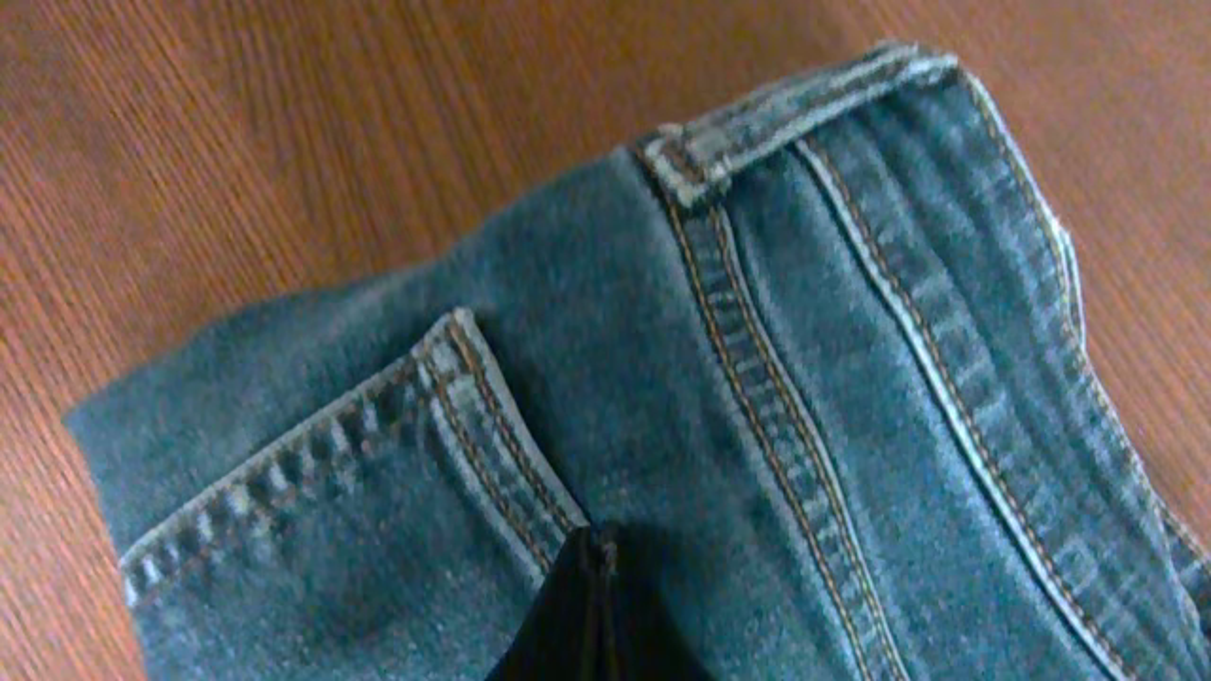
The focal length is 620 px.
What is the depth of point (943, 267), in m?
0.183
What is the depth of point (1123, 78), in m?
0.225
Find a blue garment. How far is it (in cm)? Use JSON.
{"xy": [733, 356], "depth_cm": 16.4}
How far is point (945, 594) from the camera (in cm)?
16.7
